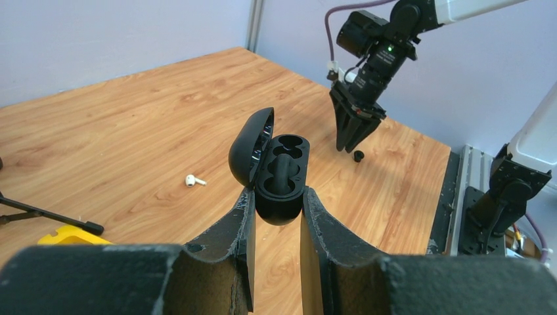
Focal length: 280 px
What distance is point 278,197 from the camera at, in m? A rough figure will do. It's 0.13 m away.
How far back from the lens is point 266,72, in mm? Close to 820 mm.
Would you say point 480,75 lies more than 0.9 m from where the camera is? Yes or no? No
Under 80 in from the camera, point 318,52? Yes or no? Yes
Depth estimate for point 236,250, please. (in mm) 74 mm from the camera.
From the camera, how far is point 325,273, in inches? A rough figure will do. Around 3 in.
